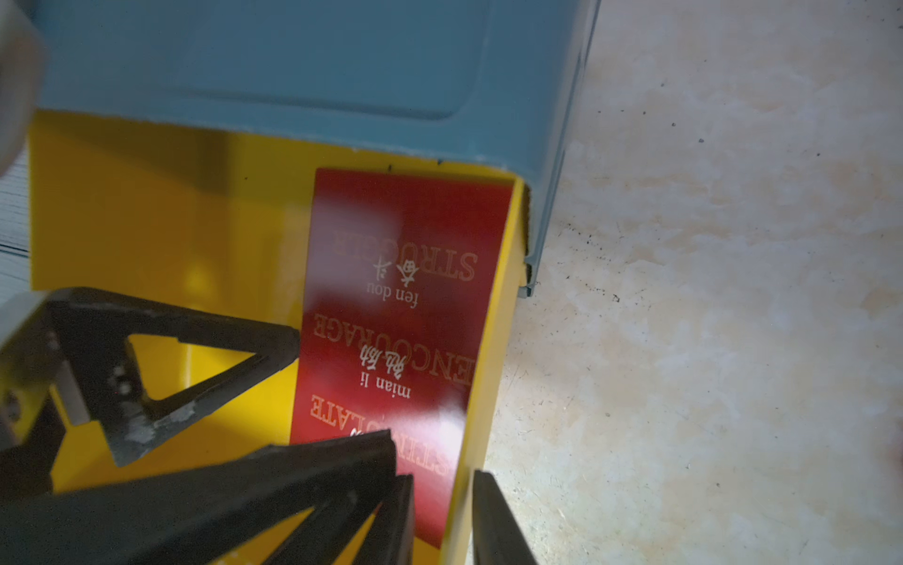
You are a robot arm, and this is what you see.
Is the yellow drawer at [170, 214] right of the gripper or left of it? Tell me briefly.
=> The yellow drawer at [170, 214] lies to the gripper's left.
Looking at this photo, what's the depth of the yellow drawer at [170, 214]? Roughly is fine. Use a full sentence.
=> Seen from the camera, the yellow drawer at [170, 214] lies at a depth of 163 mm.
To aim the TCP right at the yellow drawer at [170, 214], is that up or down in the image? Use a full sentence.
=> In image space, the end effector points at the yellow drawer at [170, 214] after moving up.
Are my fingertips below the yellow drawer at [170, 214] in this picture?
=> Yes.
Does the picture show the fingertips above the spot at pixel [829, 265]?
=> No.
